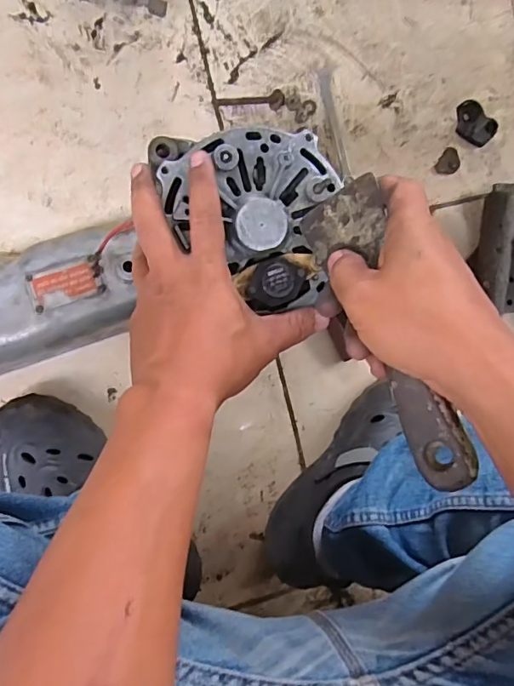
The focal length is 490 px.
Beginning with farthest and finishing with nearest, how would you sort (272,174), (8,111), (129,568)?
(8,111), (272,174), (129,568)

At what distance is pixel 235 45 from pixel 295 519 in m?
0.531

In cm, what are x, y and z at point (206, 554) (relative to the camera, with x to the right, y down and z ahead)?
(-6.0, 24.9, 58.1)

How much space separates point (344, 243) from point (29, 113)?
0.416m

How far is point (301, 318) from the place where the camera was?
342 mm

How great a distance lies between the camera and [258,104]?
22.52 inches

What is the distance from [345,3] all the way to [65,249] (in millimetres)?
435

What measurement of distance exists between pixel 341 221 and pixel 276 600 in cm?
47.4

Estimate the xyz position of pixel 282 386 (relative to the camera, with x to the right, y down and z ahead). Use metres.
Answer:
(0.030, 0.052, 0.591)

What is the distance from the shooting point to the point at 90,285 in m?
0.473

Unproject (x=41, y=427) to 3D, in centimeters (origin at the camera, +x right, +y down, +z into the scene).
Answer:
(-21.8, 8.6, 49.9)

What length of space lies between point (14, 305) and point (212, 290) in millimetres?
259

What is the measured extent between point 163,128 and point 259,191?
0.907 feet

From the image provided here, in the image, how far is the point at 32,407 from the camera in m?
0.503

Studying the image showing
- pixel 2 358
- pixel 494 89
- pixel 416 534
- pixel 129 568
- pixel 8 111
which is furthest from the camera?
pixel 494 89

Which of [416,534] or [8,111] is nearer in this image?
[416,534]

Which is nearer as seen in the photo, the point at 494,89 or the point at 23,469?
the point at 23,469

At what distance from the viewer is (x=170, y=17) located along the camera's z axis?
0.551m

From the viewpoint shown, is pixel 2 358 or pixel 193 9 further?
pixel 193 9

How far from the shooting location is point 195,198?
0.313m

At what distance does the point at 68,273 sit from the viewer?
1.556ft

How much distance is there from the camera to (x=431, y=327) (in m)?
0.238

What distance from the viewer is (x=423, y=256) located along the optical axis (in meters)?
0.252
